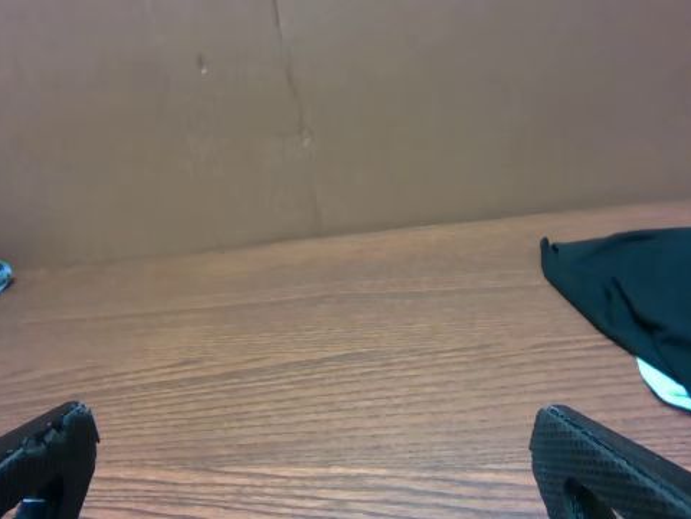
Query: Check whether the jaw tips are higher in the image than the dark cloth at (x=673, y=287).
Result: No
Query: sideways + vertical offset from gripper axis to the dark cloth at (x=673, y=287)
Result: Right: 29.6 cm and down: 11.0 cm
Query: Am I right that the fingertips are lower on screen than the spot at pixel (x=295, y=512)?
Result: No
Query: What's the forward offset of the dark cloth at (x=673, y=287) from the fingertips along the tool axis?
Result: 26.7 cm
